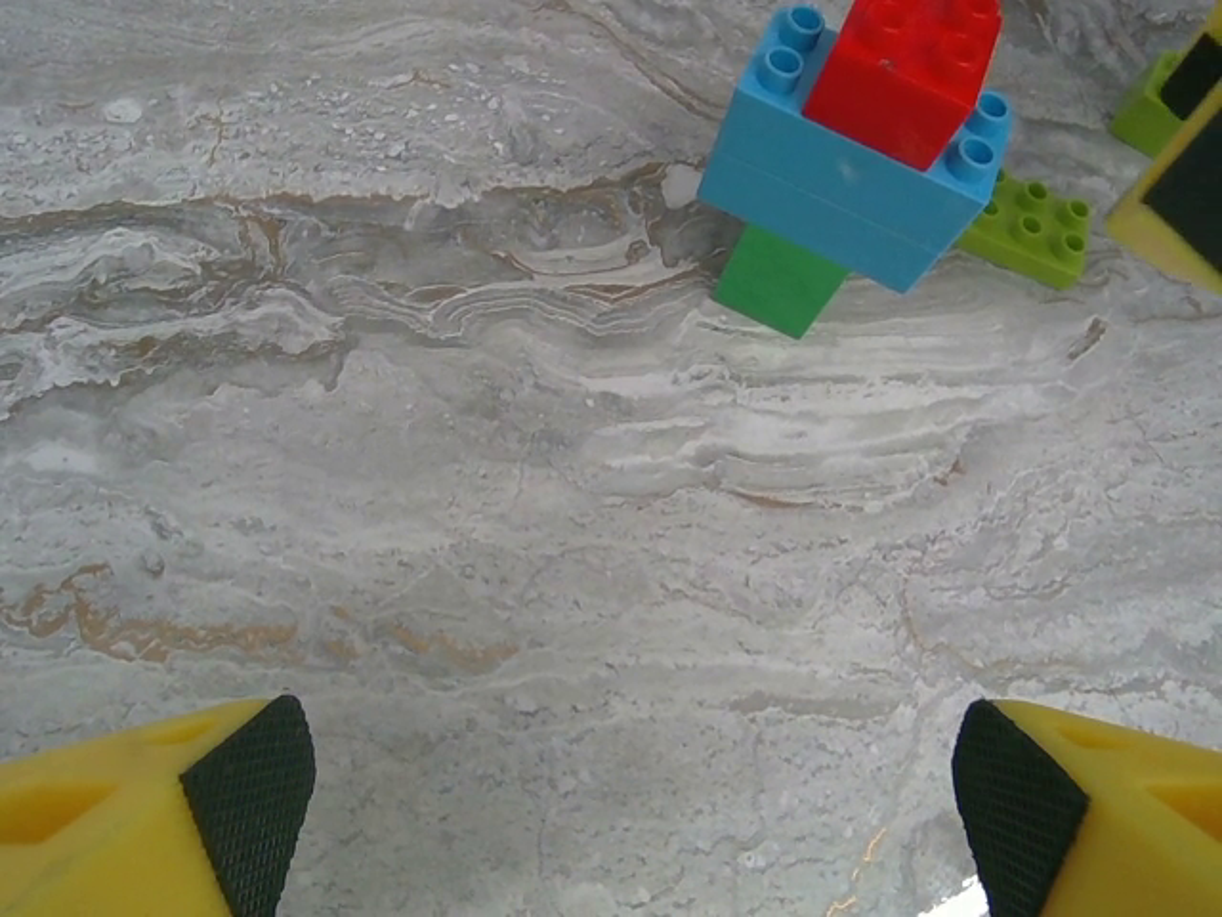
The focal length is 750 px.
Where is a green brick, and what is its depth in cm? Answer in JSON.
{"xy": [779, 277], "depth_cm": 21.9}
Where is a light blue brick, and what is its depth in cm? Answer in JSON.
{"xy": [841, 163], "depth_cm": 17.4}
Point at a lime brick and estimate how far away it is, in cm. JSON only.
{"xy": [1030, 226], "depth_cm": 25.9}
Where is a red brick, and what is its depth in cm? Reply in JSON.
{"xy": [904, 73], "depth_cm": 15.2}
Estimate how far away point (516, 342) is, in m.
0.223
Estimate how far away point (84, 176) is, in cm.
22.0
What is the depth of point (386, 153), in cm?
24.0
